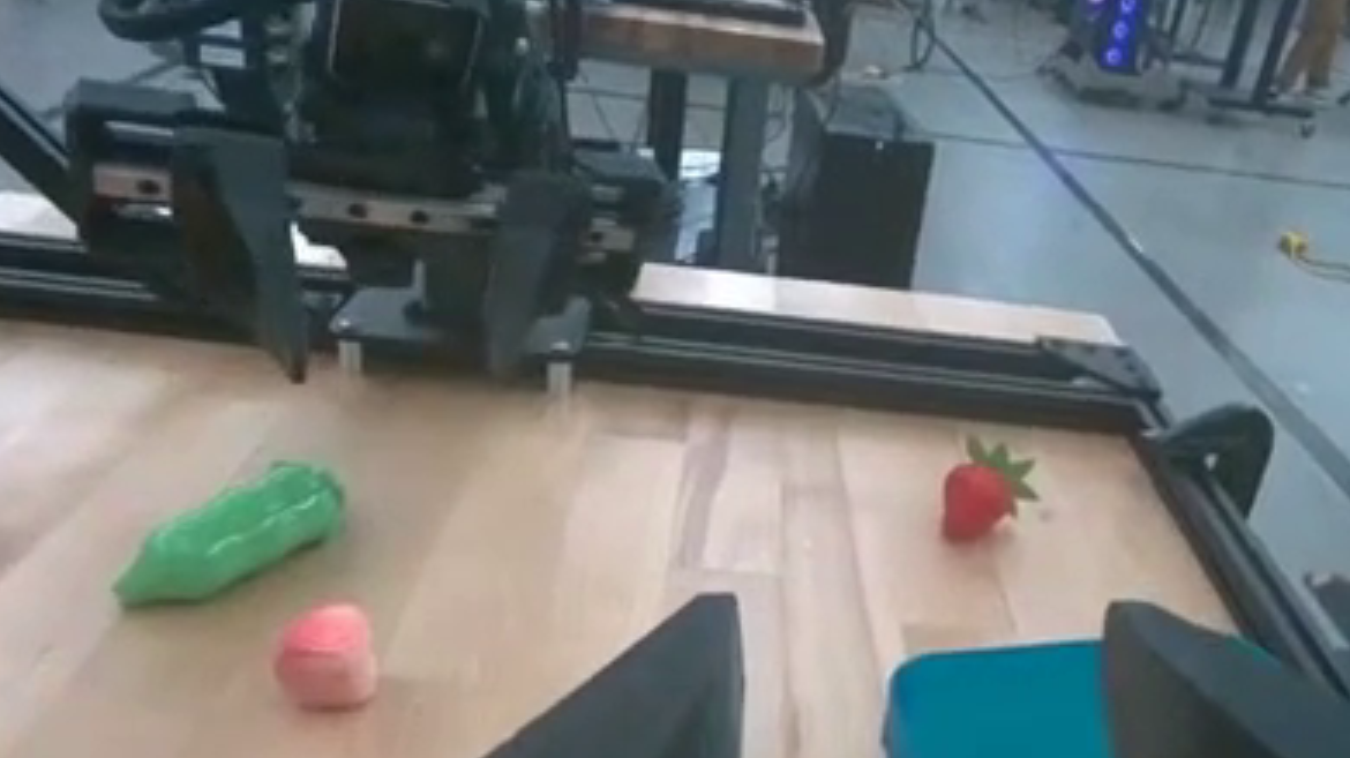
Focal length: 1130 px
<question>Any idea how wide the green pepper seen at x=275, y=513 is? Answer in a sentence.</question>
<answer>In reality, the green pepper seen at x=275, y=513 is 32 mm wide.</answer>
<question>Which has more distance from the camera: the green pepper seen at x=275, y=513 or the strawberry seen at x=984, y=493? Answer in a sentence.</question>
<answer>Between the green pepper seen at x=275, y=513 and the strawberry seen at x=984, y=493, the one that lies farther from the camera is the strawberry.</answer>
